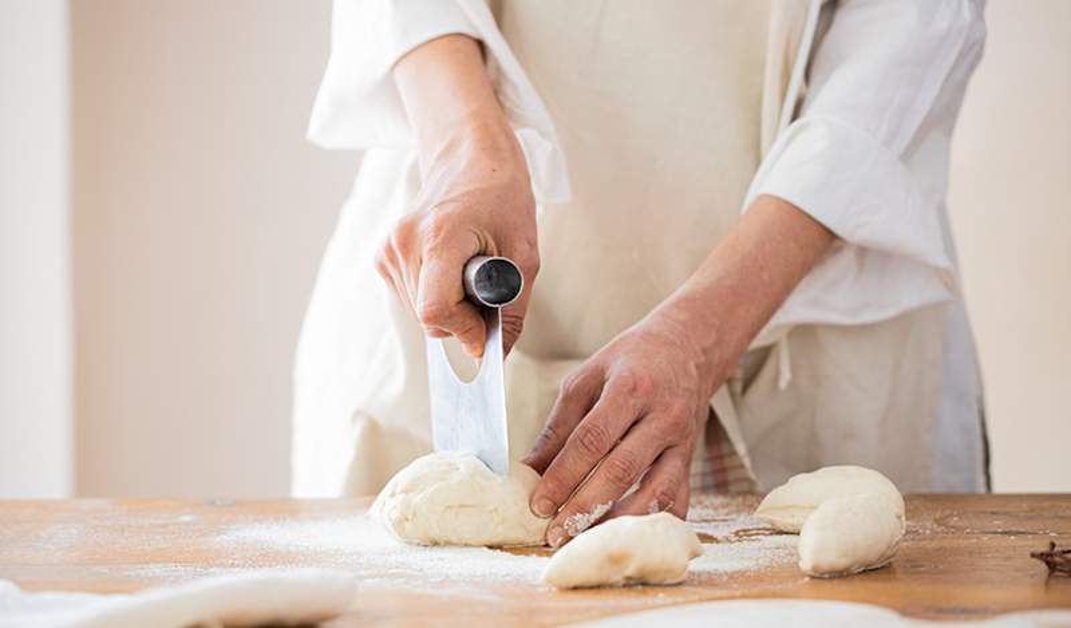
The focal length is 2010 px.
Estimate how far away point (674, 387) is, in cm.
114.4
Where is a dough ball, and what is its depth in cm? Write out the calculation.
Location: (461, 502)
Edge pixels: (376, 497), (549, 521)
Size in the image = sqrt((549 - 376)^2 + (521 - 497)^2) = 175 px
True size: about 9.5 cm
Distance from the camera = focal length * true size / size in the image = 2010 * 9.5 / 175 = 109.1 cm
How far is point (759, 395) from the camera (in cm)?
136.9
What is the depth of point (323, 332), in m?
1.436
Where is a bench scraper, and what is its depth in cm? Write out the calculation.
Location: (486, 390)
Edge pixels: (467, 449), (489, 259)
Size in the image = sqrt((489 - 467)^2 + (449 - 259)^2) = 191 px
True size: about 10.7 cm
Distance from the camera = focal length * true size / size in the image = 2010 * 10.7 / 191 = 112.6 cm
